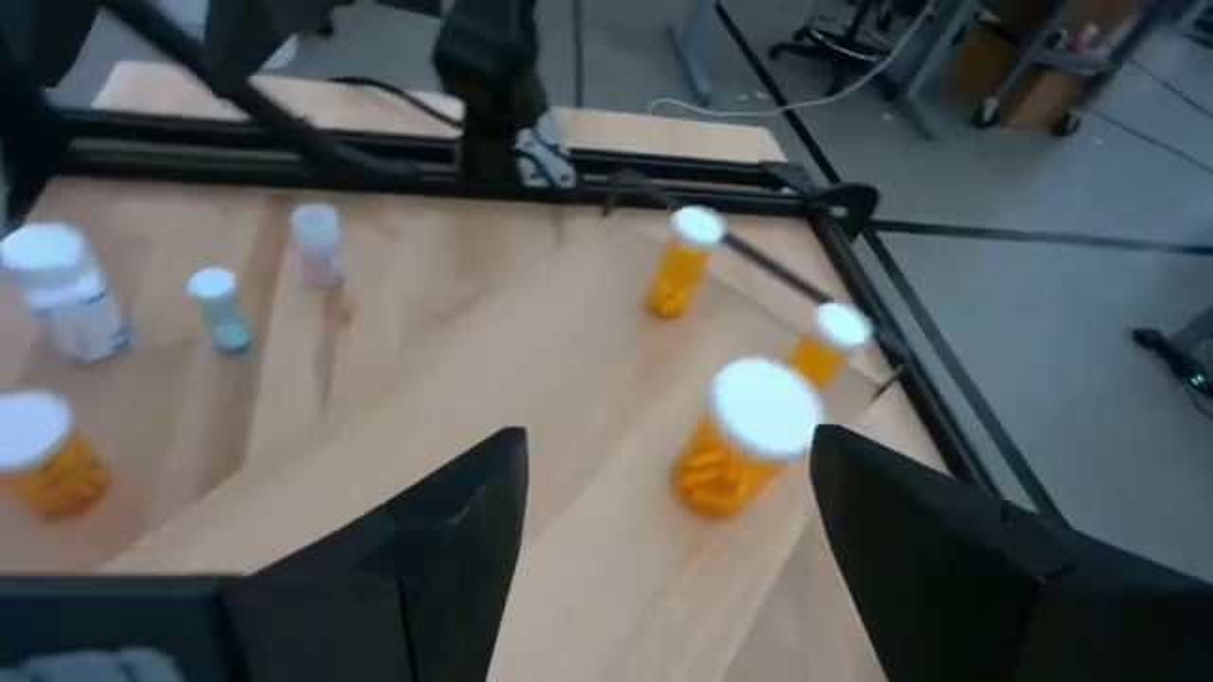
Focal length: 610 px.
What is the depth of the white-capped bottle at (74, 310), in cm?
36.7
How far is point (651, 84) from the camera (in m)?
2.571
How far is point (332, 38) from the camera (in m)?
2.291
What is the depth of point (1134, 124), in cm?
350.6
